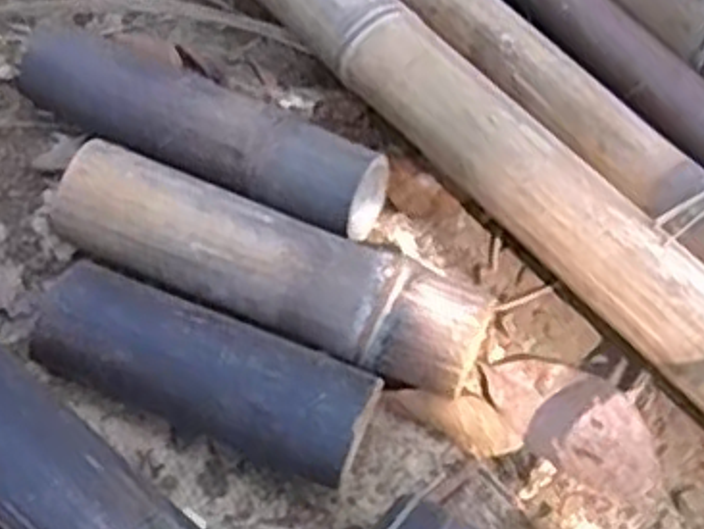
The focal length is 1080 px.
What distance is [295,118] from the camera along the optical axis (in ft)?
2.120

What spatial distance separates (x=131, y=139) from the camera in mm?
650

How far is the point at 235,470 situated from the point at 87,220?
0.533ft

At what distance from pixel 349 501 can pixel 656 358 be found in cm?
18.4

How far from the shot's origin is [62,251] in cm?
64.6

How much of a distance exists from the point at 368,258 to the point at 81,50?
0.225 meters

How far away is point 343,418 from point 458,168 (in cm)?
17.1

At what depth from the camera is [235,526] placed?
581 millimetres

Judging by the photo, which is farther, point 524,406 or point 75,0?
point 75,0

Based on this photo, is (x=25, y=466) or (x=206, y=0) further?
(x=206, y=0)

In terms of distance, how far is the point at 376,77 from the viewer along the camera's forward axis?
0.651 meters

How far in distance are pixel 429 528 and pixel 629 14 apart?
37.6cm

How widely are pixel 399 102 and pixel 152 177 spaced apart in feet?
0.501

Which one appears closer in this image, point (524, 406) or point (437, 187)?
point (524, 406)

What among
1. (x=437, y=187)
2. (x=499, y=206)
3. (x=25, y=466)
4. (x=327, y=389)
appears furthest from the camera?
(x=437, y=187)

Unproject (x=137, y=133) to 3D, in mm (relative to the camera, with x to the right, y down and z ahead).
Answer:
(-129, -79, 648)

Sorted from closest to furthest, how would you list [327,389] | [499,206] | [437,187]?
[327,389] < [499,206] < [437,187]

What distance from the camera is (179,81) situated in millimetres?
645

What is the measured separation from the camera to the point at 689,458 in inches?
24.06

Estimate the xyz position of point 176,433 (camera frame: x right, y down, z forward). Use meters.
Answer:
(-0.098, 0.094, 0.601)

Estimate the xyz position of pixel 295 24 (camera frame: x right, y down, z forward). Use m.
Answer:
(-0.036, -0.152, 0.679)

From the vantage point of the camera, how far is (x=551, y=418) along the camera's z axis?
619 mm

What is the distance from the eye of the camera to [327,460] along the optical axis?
1.809 feet
